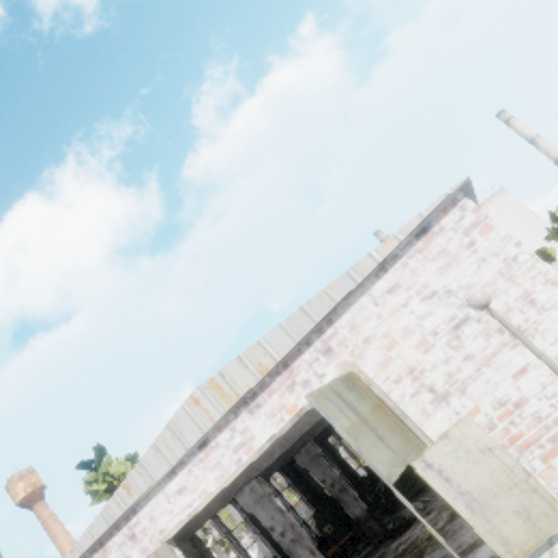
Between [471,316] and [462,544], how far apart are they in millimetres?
5491

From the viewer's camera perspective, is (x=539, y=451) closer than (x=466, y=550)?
Yes

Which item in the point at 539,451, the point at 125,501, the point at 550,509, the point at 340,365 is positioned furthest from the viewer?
the point at 125,501

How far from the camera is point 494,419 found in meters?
12.8

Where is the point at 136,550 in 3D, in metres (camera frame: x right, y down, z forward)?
(-3.19, 6.00, 14.64)

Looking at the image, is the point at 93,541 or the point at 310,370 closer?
the point at 310,370

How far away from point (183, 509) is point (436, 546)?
635 cm

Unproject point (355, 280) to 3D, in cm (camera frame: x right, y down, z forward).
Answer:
(125, 4, 1331)

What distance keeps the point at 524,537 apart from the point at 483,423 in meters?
2.05

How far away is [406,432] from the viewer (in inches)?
509

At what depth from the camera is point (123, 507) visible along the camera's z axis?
14.5 m

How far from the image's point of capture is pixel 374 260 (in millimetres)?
13228

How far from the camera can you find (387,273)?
1341 cm

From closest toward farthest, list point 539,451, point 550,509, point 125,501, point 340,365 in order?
point 550,509, point 539,451, point 340,365, point 125,501

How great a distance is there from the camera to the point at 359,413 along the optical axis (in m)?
12.0

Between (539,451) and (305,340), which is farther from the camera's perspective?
(305,340)

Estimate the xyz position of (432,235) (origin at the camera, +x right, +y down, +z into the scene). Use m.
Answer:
(2.56, -0.76, 13.21)

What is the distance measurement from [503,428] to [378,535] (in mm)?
13410

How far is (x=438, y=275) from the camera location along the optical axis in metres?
13.2

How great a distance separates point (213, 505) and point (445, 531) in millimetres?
6246

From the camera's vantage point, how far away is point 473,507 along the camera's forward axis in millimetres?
11537

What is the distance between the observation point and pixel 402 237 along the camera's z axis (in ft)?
43.0

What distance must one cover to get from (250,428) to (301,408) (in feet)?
3.78
